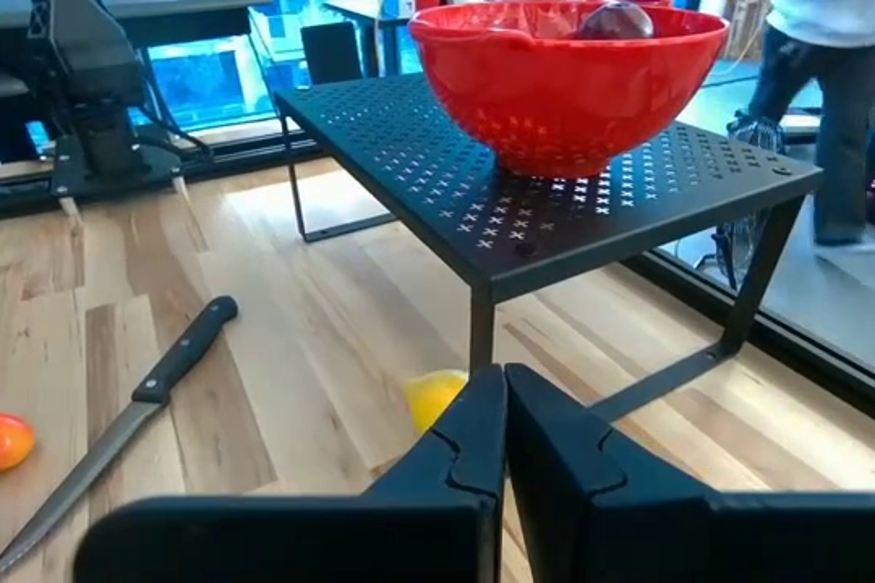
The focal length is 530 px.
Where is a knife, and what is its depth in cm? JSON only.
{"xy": [149, 399], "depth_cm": 31.8}
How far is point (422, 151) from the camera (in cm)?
30.6
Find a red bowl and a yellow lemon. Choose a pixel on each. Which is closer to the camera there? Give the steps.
Red bowl: pixel (559, 99), depth: about 21.3 cm
Yellow lemon: pixel (435, 389), depth: about 29.1 cm
Comparison: 21.3 < 29.1
Answer: red bowl
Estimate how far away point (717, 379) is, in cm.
34.6
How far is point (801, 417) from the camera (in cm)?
31.8
